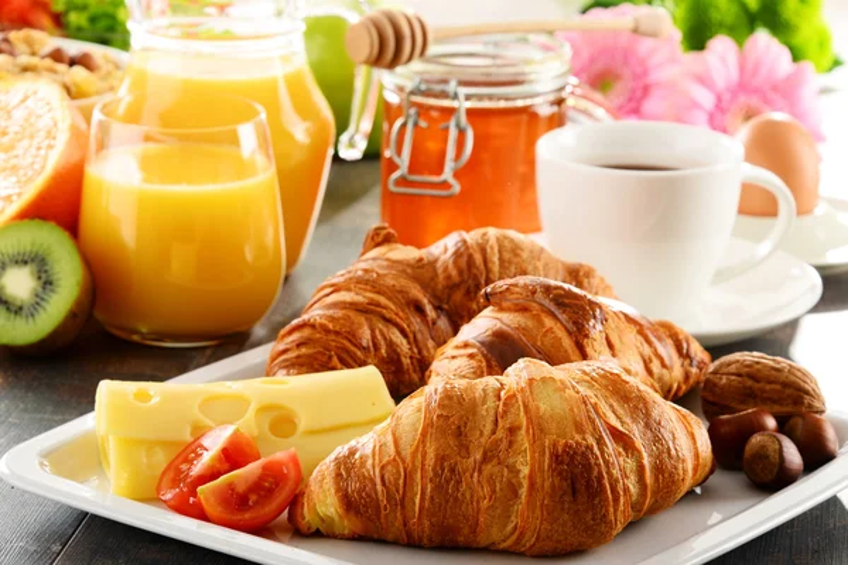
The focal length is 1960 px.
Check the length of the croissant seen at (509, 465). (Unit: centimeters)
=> I'd guess 13.8cm.
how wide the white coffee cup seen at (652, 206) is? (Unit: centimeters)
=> Something like 8.0cm.
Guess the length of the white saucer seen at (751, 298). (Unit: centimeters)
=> I make the white saucer seen at (751, 298) about 13.1cm.
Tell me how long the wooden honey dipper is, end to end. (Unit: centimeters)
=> close to 15.2cm
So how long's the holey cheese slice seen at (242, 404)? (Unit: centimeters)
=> I make the holey cheese slice seen at (242, 404) about 10.8cm.
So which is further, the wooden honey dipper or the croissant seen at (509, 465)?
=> That would be the wooden honey dipper.
